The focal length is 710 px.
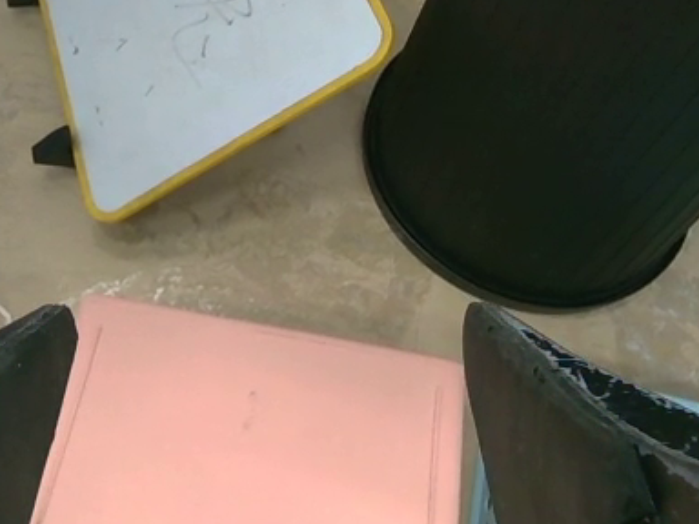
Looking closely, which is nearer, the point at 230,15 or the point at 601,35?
the point at 601,35

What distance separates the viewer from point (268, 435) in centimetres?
32.3

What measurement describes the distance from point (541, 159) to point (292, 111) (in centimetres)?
13.1

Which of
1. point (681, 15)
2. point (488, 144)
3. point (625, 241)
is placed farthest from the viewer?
point (625, 241)

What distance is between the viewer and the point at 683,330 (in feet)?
1.570

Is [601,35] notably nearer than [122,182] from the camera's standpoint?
Yes

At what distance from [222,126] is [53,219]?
5.30 inches

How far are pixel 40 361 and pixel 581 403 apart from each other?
92mm

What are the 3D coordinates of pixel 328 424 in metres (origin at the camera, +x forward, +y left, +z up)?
(0.330, 0.010, -0.074)

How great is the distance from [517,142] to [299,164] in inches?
6.86

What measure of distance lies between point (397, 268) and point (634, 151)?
0.175 meters

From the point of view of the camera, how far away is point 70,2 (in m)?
0.460

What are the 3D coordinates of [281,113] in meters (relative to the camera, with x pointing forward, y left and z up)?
(0.379, 0.037, 0.081)

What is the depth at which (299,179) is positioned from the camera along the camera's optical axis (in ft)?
1.572

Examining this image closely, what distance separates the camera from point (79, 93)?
44.1cm

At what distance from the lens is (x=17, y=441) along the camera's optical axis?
117mm

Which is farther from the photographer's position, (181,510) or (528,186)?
(528,186)

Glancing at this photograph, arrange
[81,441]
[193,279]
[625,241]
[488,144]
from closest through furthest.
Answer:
[81,441]
[488,144]
[625,241]
[193,279]

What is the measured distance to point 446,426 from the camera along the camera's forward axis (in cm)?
34.1

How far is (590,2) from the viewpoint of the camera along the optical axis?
281 millimetres

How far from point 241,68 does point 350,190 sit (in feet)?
0.405

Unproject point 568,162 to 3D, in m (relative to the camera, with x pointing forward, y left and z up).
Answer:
(0.349, -0.107, 0.049)

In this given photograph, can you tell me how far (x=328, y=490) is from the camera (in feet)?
1.046
